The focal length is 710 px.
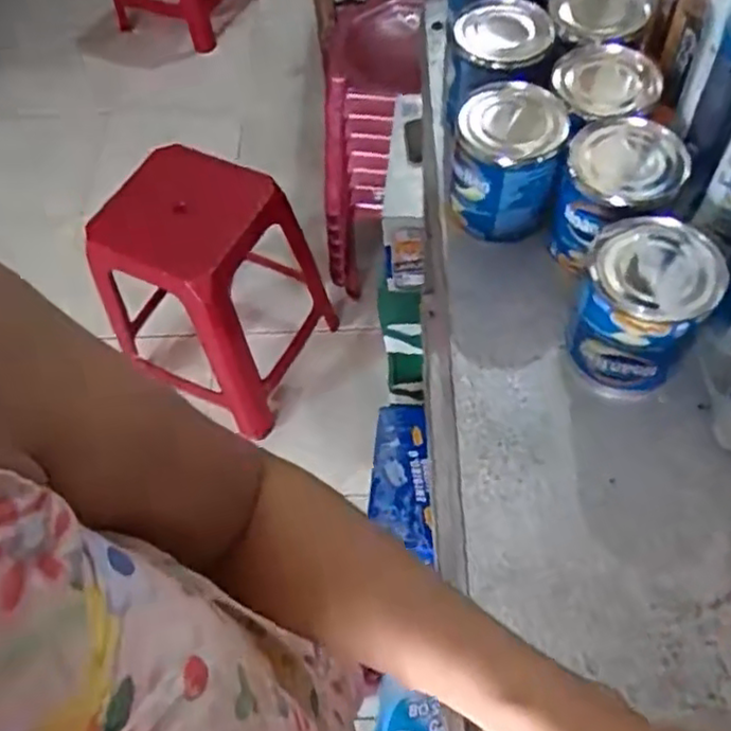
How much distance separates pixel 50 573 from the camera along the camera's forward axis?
0.642ft

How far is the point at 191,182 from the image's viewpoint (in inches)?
48.29

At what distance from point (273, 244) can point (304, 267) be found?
363 mm

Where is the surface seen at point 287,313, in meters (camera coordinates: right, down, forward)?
(-0.175, -0.118, 1.601)

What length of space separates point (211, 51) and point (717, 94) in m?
2.042

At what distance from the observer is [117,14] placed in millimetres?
2141

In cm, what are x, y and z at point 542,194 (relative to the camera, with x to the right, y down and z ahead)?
(11.8, -11.4, 47.6)

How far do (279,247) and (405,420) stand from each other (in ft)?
2.337

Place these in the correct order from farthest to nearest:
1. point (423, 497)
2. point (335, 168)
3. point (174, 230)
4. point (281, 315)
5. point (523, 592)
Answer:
point (281, 315) → point (335, 168) → point (174, 230) → point (423, 497) → point (523, 592)

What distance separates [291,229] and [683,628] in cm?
103.7

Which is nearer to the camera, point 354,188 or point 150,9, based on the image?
point 354,188

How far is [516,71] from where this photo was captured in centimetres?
50.7

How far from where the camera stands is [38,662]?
0.596 feet

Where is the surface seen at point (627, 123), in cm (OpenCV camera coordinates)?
(16.7, -15.4, 45.3)

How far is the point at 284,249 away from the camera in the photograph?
5.569ft

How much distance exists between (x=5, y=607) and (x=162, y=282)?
43.32 inches

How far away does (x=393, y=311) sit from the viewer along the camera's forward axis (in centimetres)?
108.3

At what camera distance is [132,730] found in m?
0.195

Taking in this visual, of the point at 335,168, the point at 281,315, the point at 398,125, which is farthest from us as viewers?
the point at 281,315

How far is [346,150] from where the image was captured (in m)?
1.281

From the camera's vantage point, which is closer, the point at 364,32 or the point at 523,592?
the point at 523,592

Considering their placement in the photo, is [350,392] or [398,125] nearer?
[398,125]

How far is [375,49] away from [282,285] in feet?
1.717
